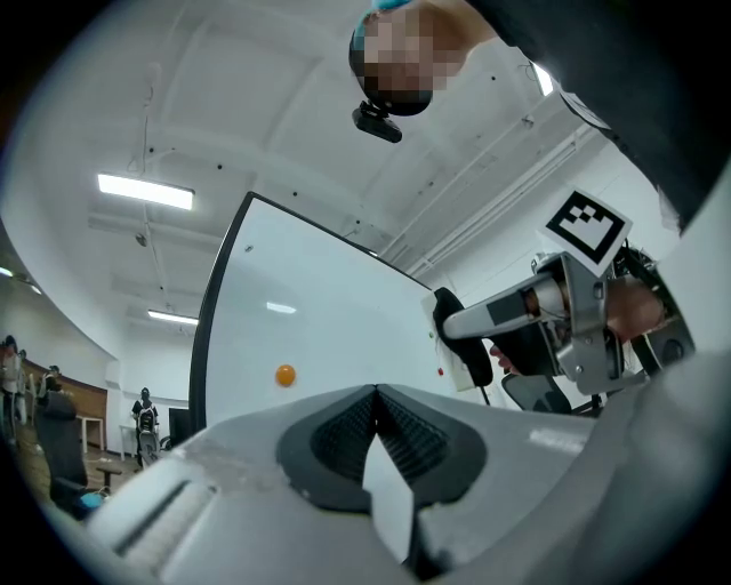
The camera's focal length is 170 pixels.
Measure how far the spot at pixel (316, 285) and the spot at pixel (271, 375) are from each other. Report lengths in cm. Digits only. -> 22.1
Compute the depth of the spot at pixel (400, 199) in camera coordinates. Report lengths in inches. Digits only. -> 100.9
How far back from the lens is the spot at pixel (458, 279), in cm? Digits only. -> 258.5
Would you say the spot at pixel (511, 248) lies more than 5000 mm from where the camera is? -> No.
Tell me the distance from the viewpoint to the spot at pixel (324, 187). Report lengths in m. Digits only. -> 2.171
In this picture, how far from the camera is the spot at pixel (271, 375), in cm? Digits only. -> 21.7
